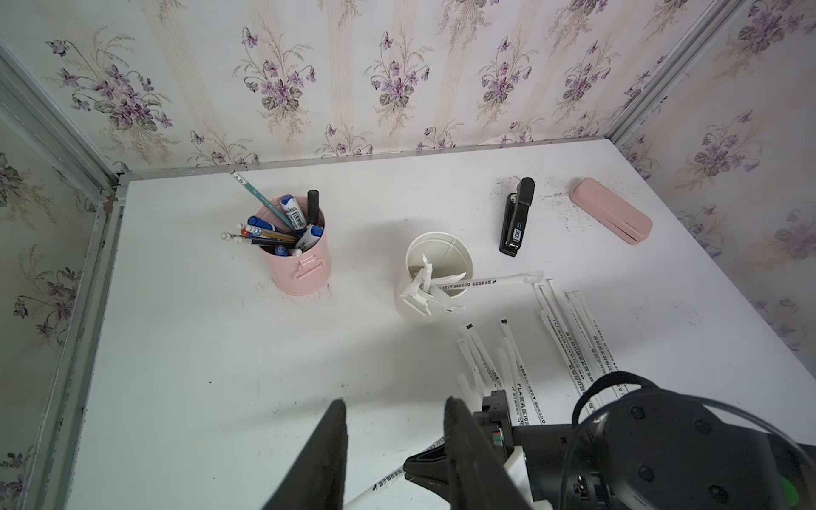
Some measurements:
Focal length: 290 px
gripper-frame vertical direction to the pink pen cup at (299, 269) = Down
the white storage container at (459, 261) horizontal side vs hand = Right
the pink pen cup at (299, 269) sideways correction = Left 5.2 in
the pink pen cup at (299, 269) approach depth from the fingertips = 10.1 in
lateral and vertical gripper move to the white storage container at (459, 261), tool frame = Right 3.2 in; down 4.3 in
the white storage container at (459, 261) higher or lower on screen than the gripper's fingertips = Higher
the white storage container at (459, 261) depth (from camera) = 16.2 in
